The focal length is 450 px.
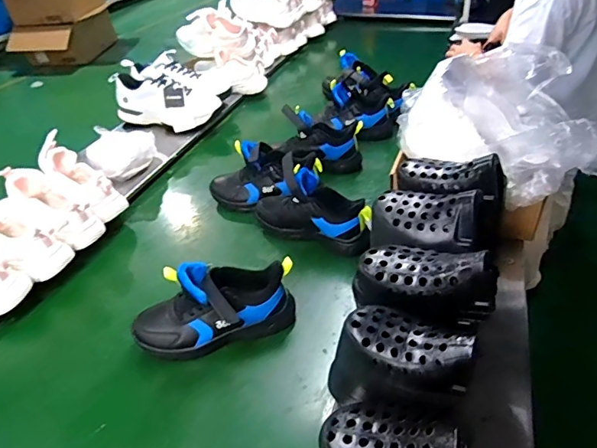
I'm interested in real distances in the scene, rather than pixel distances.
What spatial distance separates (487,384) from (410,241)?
8.04 inches

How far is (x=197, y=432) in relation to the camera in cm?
59.3

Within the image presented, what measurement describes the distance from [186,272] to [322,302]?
0.233 metres

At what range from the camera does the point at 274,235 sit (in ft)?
3.012

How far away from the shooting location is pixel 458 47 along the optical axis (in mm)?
1387

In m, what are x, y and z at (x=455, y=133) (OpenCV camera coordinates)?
(0.298, -0.170, 0.839)

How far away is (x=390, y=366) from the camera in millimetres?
405

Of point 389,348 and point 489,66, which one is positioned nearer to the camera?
point 389,348

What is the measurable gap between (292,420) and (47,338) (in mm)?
474

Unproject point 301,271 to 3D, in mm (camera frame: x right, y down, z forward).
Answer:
(8, 88, 840)

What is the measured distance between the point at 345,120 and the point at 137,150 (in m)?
0.517

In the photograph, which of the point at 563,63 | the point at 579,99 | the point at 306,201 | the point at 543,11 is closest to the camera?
the point at 306,201

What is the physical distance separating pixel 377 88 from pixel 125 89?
67.3 cm

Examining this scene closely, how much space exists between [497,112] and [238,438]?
0.760 m

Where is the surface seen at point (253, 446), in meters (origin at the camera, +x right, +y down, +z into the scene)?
(-0.057, 0.285, 0.575)

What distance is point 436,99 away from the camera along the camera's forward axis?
86.9cm

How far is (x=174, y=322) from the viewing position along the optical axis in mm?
670

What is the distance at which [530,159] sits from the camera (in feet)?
2.493

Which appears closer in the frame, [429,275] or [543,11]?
[429,275]

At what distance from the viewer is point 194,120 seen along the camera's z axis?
4.032 ft

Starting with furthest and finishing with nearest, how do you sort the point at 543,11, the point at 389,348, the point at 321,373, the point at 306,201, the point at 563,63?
the point at 543,11 > the point at 563,63 > the point at 306,201 > the point at 321,373 > the point at 389,348

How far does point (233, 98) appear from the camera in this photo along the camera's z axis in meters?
1.430

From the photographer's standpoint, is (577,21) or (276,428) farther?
(577,21)
